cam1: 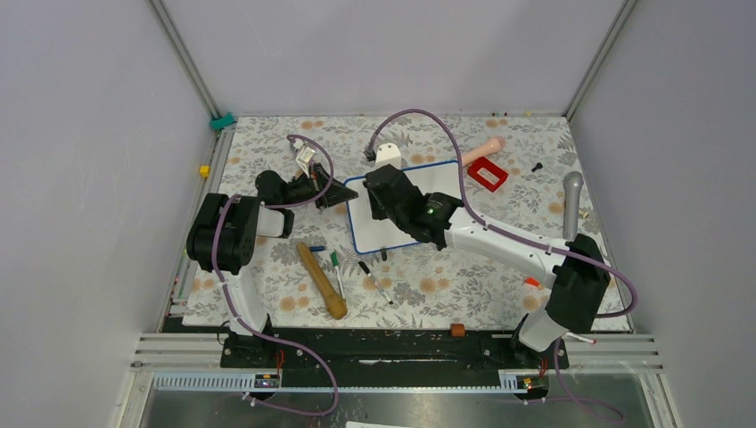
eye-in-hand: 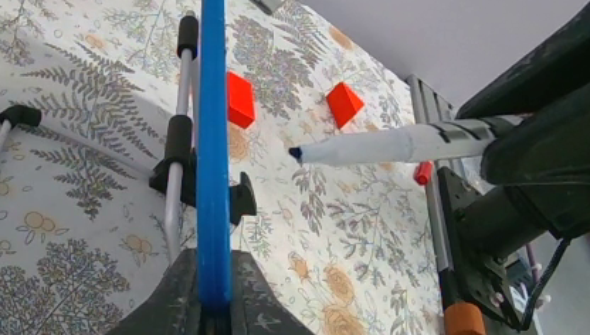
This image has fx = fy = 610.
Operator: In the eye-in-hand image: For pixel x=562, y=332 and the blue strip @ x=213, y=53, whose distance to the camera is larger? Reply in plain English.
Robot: Measured from the camera, the farther of pixel x=562, y=332 and the blue strip @ x=213, y=53 is pixel x=562, y=332.
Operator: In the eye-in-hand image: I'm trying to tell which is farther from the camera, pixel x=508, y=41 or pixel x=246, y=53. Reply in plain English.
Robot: Of the pair pixel x=508, y=41 and pixel x=246, y=53, the one farther out is pixel x=508, y=41.
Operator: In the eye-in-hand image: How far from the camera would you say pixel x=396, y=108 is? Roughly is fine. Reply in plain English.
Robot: From where the picture was taken, pixel x=396, y=108 is about 768 millimeters away.
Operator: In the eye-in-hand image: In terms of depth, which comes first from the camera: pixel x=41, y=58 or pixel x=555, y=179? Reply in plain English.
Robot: In the depth comparison of pixel x=41, y=58 and pixel x=555, y=179, the closer one is pixel x=555, y=179.
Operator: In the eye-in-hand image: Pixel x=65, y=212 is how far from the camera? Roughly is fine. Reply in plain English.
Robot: Along the camera's viewing axis, pixel x=65, y=212 is 324 millimeters out.
